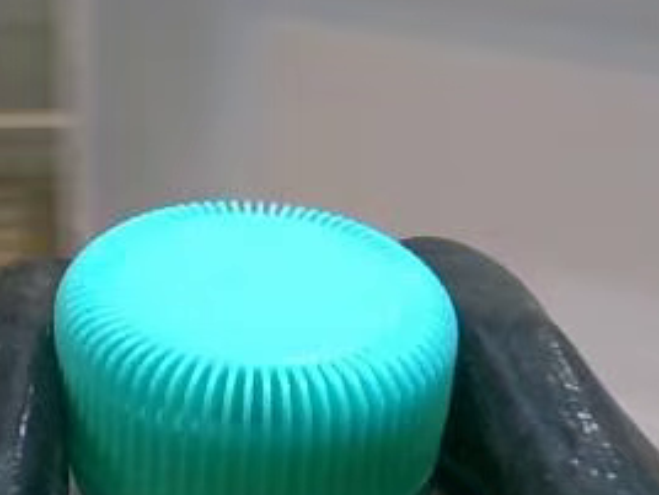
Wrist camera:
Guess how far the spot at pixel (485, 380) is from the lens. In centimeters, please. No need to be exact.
7

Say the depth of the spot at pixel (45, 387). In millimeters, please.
69

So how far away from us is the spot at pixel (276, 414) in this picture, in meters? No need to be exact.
0.06

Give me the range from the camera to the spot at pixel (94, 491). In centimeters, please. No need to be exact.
7

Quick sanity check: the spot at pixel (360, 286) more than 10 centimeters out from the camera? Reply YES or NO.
NO

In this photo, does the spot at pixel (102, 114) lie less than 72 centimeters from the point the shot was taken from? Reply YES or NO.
YES

